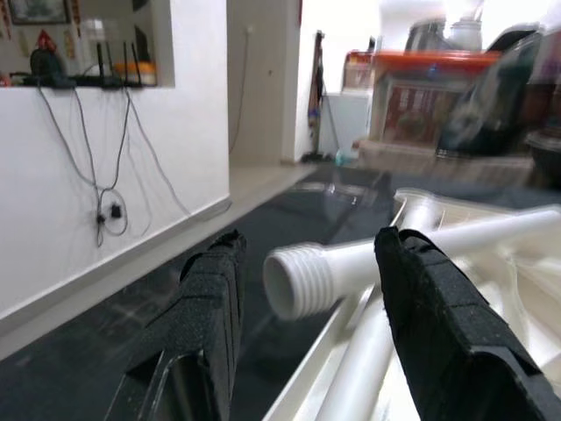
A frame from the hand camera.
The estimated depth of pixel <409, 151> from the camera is 109.2 cm.
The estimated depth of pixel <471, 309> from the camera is 6.5 cm.
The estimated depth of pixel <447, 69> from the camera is 101.8 cm.
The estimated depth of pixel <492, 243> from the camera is 31.7 cm.
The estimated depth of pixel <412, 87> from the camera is 106.6 cm.
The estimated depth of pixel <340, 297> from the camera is 23.1 cm.
